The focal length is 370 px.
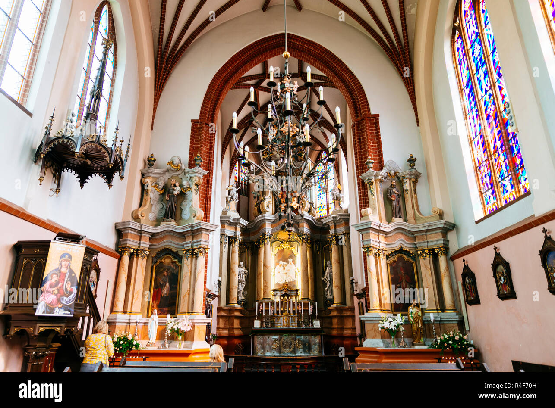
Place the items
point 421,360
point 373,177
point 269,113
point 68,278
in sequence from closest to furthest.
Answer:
point 68,278 → point 269,113 → point 421,360 → point 373,177

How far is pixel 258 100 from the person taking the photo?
1738cm

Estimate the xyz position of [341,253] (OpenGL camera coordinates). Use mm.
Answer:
(2794, -2179, -16184)

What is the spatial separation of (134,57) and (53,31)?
14.9 feet

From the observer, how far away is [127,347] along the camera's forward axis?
837 cm

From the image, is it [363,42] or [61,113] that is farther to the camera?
[363,42]

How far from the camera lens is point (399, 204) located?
11140mm

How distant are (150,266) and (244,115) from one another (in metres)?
9.37

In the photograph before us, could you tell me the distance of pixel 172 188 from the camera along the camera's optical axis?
11267mm

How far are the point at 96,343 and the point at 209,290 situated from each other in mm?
7536

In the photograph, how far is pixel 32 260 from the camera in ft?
19.6

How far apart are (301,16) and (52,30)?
29.7ft

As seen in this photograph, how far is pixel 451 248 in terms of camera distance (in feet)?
33.6

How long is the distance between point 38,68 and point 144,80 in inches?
212

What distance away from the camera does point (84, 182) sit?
311 inches

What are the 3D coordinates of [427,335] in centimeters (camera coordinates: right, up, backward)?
(391, -344, -968)

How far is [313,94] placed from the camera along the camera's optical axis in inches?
683

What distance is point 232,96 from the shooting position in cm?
1663

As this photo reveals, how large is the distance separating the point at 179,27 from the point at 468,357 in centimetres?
1284

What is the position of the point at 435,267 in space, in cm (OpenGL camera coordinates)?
(436, -177, -1028)

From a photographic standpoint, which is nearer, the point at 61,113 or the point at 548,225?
the point at 548,225

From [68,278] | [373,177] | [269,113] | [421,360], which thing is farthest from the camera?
[373,177]

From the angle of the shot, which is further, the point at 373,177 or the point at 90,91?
the point at 373,177
